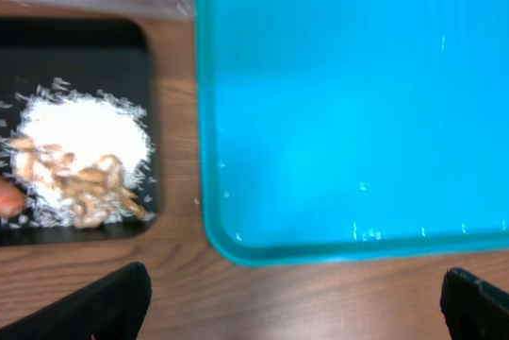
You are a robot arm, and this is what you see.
how far ahead along the gripper direction is the black tray seen at <90, 52>
Roughly is fine.
Still 0.24 m.
Compute the lateral displacement of the black tray seen at <90, 52> from the center of the fingertips. Roughly is fine.
My estimate is 0.20 m to the left.
How far above or below the gripper's pointing line does the black tray seen at <90, 52> sit in the in-hand camera? Roughly is fine.
0.05 m up in the wrist view.
